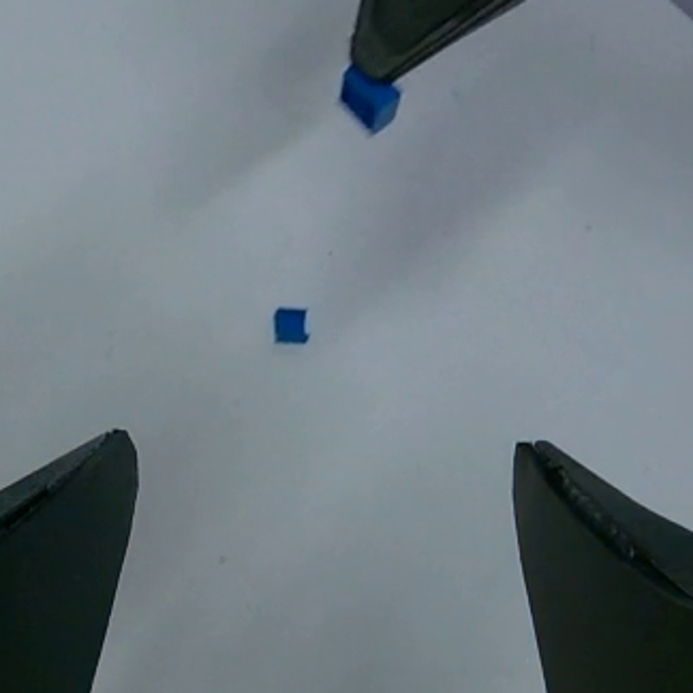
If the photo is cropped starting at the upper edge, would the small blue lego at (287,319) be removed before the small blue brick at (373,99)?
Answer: no
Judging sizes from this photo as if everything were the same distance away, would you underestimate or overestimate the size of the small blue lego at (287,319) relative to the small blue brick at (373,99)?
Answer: underestimate
